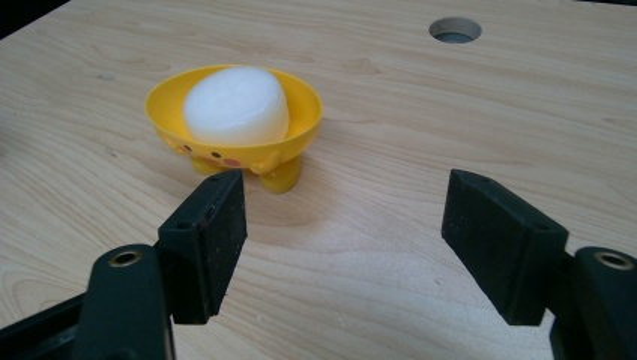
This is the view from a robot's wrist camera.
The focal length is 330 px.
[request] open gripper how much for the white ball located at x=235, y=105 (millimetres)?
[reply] Around 63 millimetres across.
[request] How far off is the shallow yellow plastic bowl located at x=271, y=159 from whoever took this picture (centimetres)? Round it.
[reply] Approximately 19 centimetres.
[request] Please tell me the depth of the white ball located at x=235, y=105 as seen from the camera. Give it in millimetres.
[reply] Around 194 millimetres.
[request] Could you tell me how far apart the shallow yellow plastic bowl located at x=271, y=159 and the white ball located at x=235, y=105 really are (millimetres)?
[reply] Around 39 millimetres, point to point.
